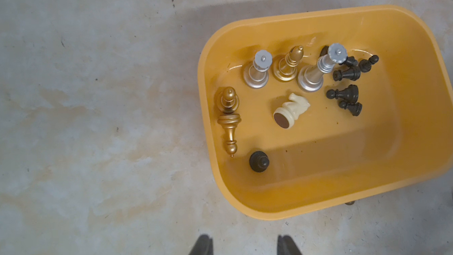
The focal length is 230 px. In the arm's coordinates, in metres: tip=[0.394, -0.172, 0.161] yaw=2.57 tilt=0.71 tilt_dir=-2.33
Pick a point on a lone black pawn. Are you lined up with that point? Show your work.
Lone black pawn: pixel (259, 161)
Where the gripper would land if lowered straight down: (215, 196)
Gap right in the image ≈ 0.044 m
Gap up in the image ≈ 0.033 m
Image right, in the arm's axes = (cos(yaw), sin(yaw)) = (cos(2.57), sin(2.57)) = (-0.841, 0.541)
Image up, in the arm's axes = (-sin(yaw), cos(yaw)) = (-0.541, -0.841)
Move = gap right · image right + gap up · image up = 0.044 · (-0.841, 0.541) + 0.033 · (-0.541, -0.841) = (-0.055, -0.004) m
New position = tip + move = (0.394, -0.172) + (-0.055, -0.004) = (0.339, -0.176) m
Length of the move = √((-0.055)² + (-0.004)²) = 0.055 m
Lined up (within 0.02 m)? 0.055 ≥ 0.02, so no
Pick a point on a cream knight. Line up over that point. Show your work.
Cream knight: pixel (290, 109)
Where the gripper would land if lowered straight down: (215, 196)
Gap right in the image ≈ 0.079 m
Gap up in the image ≈ 0.084 m
Image right, in the arm's axes = (cos(yaw), sin(yaw)) = (cos(2.57), sin(2.57)) = (-0.841, 0.541)
Image up, in the arm's axes = (-sin(yaw), cos(yaw)) = (-0.541, -0.841)
Move = gap right · image right + gap up · image up = 0.079 · (-0.841, 0.541) + 0.084 · (-0.541, -0.841) = (-0.112, -0.028) m
New position = tip + move = (0.394, -0.172) + (-0.112, -0.028) = (0.282, -0.200) m
Length of the move = √((-0.112)² + (-0.028)²) = 0.115 m
Lined up before the move (within 0.02 m)? 0.115 ≥ 0.02, so no
